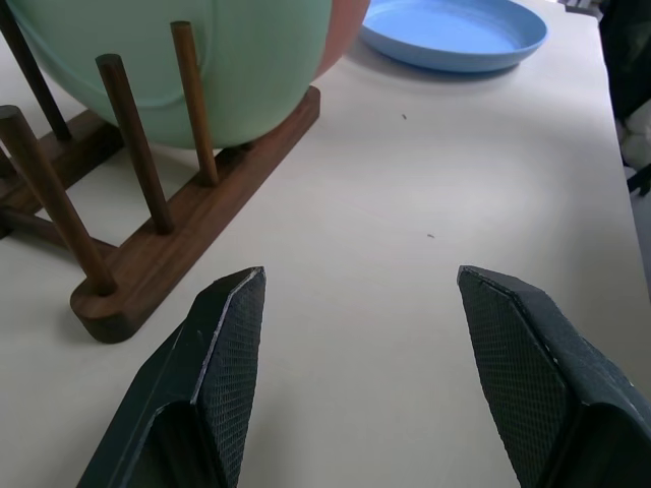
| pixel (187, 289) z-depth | 0.18 m |
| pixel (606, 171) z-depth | 0.27 m |
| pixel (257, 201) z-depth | 0.23 m |
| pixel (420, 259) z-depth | 0.20 m |
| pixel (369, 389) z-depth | 0.15 m |
